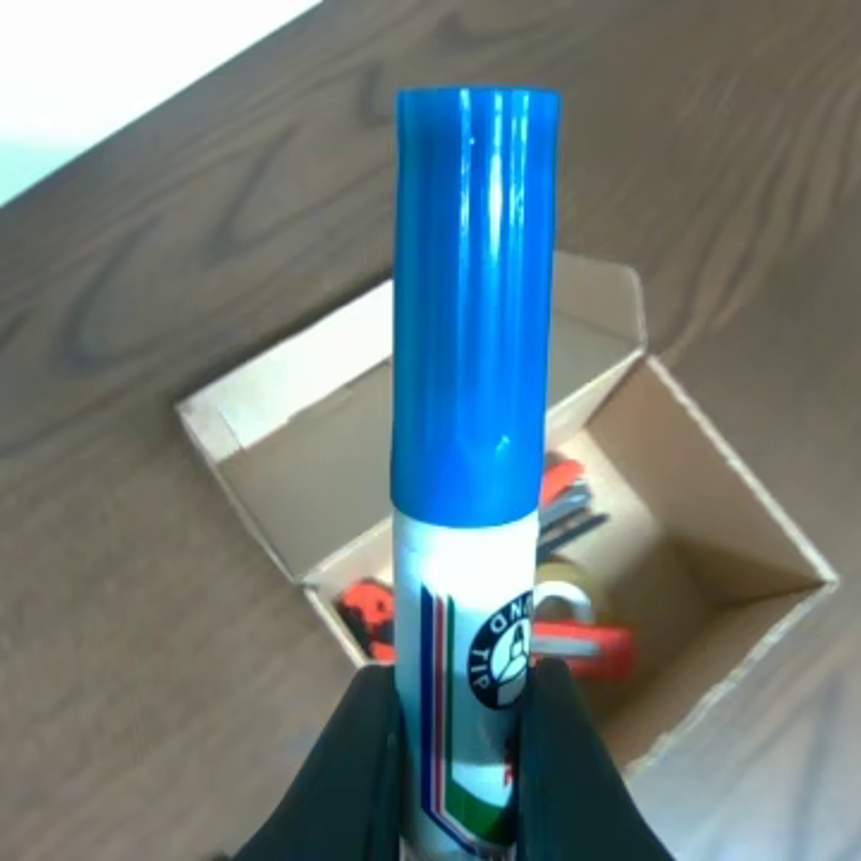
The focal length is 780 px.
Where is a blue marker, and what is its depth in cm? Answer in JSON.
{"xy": [477, 132], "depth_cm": 6.6}
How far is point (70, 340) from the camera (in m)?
0.436
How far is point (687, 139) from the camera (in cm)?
53.8
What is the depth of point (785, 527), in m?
0.345
